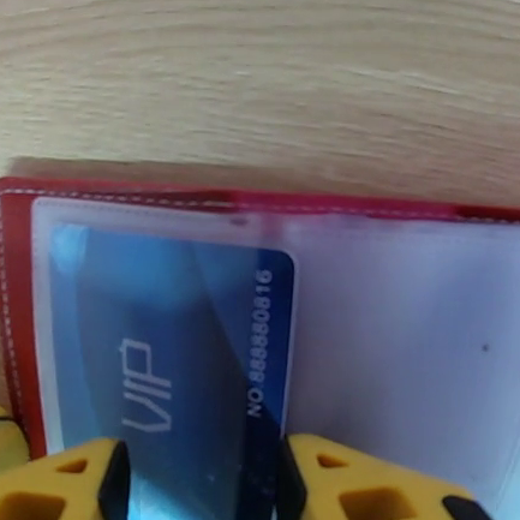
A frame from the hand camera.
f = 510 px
Prompt: What's the forward offset of the blue card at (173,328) from the fingertips along the tool axis?
Response: Counting only the direction the gripper points, the blue card is ahead of the jaw tips by 1.4 cm.

Prompt: what in-plane offset gets the end effector aligned with the blue card in the wrist cam view
Response: To center the blue card on the tool axis, the gripper moves 0.6 cm to the left and 2.3 cm up.

